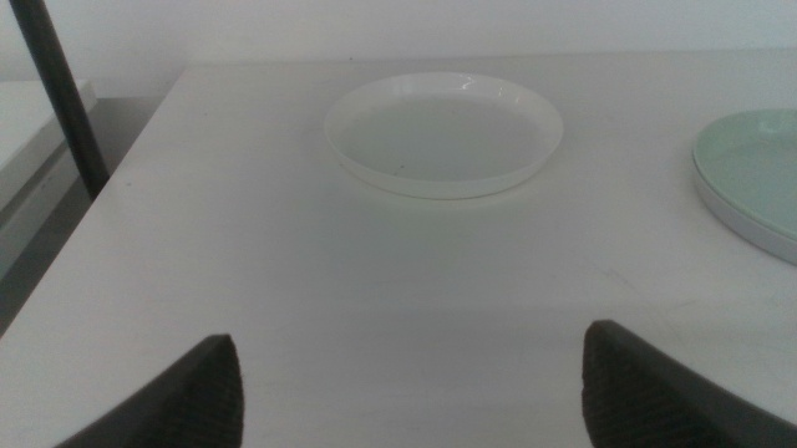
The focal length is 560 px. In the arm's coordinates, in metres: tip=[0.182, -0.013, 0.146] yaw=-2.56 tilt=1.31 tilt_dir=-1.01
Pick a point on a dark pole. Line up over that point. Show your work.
Dark pole: pixel (56, 92)
Going straight down, the gripper lands: below the picture
Offset right in the picture: about -0.226 m
Offset up in the picture: about 0.283 m
Picture right, in the arm's axes = (cos(yaw), sin(yaw)) = (cos(-2.56), sin(-2.56)) = (-0.836, -0.549)
Picture up, in the arm's axes = (-sin(yaw), cos(yaw)) = (0.549, -0.836)
Move = offset right * picture right + offset up * picture up = -0.226 * (-0.836, -0.549) + 0.283 * (0.549, -0.836) = (0.344, -0.113) m
New position = tip + move = (0.182, -0.013) + (0.344, -0.113) = (0.526, -0.126) m
Length of the move = sqrt(0.344^2 + (-0.113)^2) = 0.362 m
Lined up before the move (within 0.02 m)? 0.362 >= 0.02, so no
